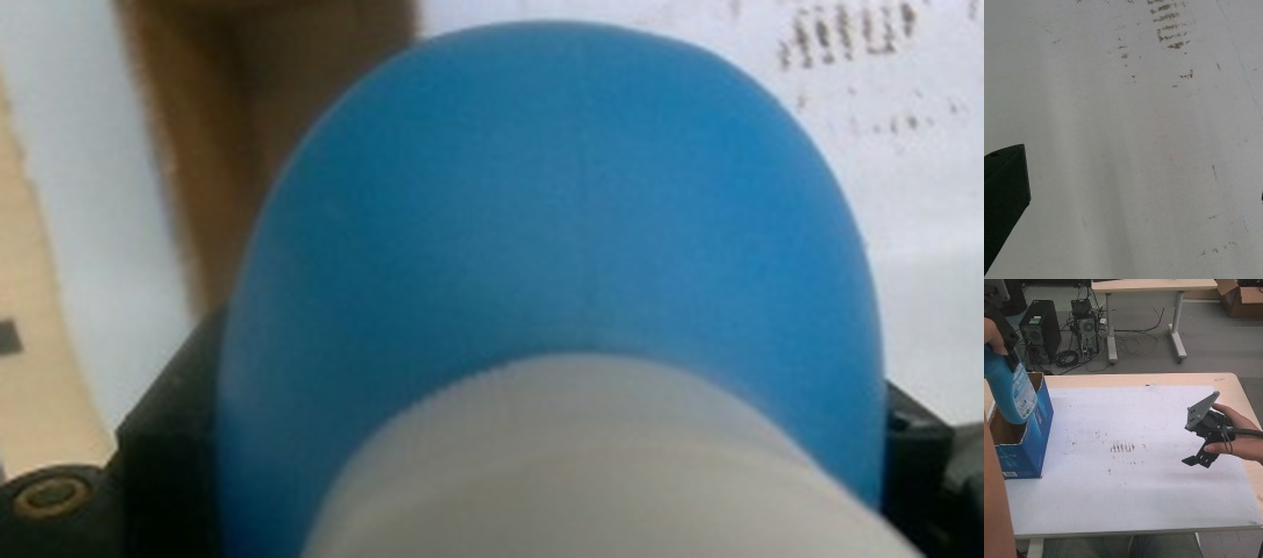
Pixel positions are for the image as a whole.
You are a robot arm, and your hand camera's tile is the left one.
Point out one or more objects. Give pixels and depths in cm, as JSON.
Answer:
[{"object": "blue bottle", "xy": [553, 252], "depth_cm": 7.8}]

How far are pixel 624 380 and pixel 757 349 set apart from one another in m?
0.019

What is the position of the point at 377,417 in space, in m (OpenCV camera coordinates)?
(-0.011, 0.014, 0.075)

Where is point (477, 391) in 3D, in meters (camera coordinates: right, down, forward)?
(-0.001, 0.010, 0.071)

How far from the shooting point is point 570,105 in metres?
0.085

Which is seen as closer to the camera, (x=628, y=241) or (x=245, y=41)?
(x=628, y=241)

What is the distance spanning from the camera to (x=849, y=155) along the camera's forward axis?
17.66 inches

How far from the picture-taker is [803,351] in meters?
0.085

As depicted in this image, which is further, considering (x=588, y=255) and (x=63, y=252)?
(x=63, y=252)

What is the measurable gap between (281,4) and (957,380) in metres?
0.437

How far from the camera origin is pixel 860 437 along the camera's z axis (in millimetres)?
88

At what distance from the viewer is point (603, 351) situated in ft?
0.246

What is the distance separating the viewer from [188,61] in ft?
1.008

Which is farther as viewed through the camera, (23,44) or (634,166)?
(23,44)

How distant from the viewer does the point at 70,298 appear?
1.440 feet

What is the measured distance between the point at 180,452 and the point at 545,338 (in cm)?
4.4

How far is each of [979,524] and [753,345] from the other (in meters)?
0.029

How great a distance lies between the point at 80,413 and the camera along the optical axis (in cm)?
46.3
